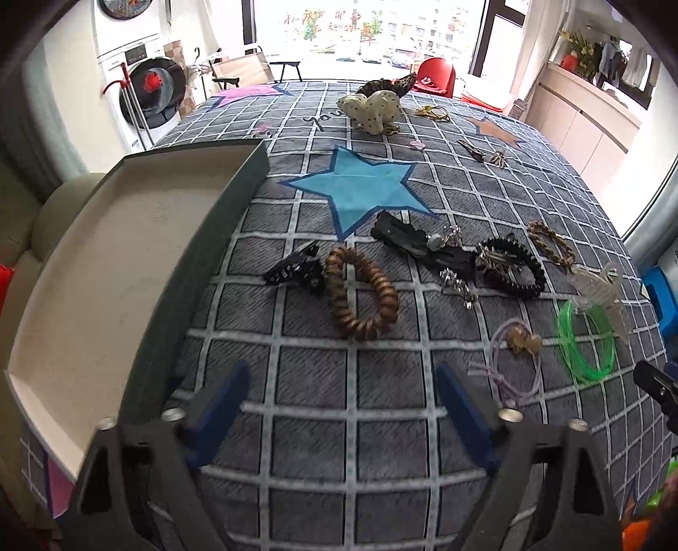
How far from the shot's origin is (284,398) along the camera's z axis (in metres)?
0.127

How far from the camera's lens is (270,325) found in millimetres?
148

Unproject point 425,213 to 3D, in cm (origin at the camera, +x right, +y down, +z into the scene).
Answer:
(7.0, -6.4, 20.3)

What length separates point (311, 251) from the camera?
0.530 feet

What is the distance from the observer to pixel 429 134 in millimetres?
293

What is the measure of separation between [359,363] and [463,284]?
0.290 ft

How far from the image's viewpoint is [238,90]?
0.412 m

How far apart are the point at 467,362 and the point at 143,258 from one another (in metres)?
0.247

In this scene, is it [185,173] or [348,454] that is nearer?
[348,454]

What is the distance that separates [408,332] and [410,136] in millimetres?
264

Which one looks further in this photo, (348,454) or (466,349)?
(466,349)

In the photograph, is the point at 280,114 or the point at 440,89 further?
the point at 440,89

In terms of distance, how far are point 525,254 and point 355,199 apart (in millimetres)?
145

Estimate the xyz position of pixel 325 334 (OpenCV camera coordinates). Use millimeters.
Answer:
(-9, 25, 147)

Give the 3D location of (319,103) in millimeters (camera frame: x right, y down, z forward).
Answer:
(-36, -302, 344)

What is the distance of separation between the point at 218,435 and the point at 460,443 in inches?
4.73

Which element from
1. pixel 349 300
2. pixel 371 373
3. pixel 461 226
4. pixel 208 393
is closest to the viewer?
pixel 208 393

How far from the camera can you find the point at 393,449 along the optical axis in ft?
0.376

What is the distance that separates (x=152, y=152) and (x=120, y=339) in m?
0.214

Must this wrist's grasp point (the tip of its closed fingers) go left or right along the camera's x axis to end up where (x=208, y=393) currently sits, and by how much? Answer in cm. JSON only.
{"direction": "left", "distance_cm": 4.5}

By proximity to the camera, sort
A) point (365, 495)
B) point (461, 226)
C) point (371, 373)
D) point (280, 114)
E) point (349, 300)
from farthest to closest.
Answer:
point (280, 114)
point (461, 226)
point (349, 300)
point (371, 373)
point (365, 495)

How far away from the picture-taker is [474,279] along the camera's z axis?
17.1cm

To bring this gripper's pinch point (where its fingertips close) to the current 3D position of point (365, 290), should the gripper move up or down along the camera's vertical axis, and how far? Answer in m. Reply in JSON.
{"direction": "up", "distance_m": 0.035}

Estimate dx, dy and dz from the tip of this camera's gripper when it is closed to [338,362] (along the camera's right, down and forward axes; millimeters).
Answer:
(-2, 4, 8)

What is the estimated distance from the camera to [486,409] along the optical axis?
6.9 cm

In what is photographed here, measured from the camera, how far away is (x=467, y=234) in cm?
19.4

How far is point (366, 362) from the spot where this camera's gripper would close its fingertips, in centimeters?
1.7
